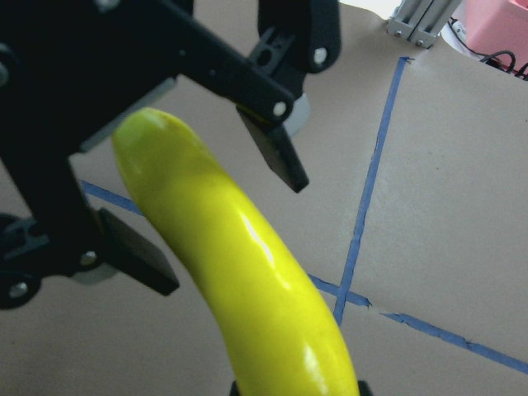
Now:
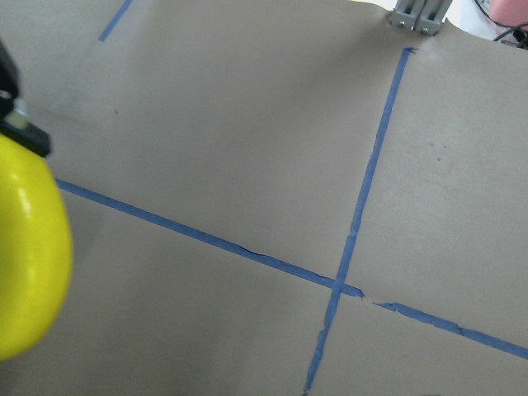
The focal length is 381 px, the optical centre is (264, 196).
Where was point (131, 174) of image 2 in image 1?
[107, 156]
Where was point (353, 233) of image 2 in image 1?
[357, 238]
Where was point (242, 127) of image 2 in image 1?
[237, 117]
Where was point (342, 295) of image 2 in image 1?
[348, 304]
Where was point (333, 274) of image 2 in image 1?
[338, 280]
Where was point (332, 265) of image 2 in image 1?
[337, 270]
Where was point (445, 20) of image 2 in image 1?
[440, 35]
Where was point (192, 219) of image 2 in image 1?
hidden
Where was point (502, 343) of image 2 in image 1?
[508, 358]
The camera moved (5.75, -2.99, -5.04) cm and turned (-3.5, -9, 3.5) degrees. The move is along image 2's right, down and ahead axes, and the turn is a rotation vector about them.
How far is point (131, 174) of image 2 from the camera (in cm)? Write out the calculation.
Match in image 1: (107, 156)
Lens distortion: small
Without the rotation = (107, 156) rotated by (3.5, 9, -3.5) degrees = (170, 142)
Disparity in x = 170 − 131 = 39 px
Pixels from centre = 170 − 264 = -94 px
Depth = (focal length × move right − pixels from centre × move ahead) / disparity = (381 × 5.75 − (-94) × (-5.04)) / 39 = (2190.75 − 473.76) / 39 = 1716.99 / 39 = 44.0 cm
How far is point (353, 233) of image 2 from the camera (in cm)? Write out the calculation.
Match in image 1: (357, 238)
Lens distortion: small
Without the rotation = (357, 238) rotated by (3.5, 9, -3.5) degrees = (425, 208)
Disparity in x = 425 − 353 = 72 px
Pixels from centre = 425 − 264 = 161 px
Depth = (focal length × move right − pixels from centre × move ahead) / disparity = (381 × 5.75 − 161 × (-5.04)) / 72 = (2190.75 − (-811.44)) / 72 = 3002.19 / 72 = 41.7 cm
